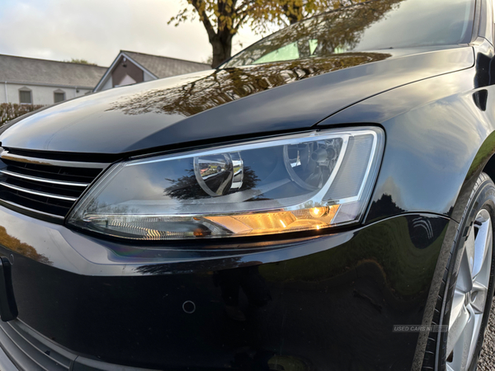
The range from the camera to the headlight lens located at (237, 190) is ninety-eight centimetres.
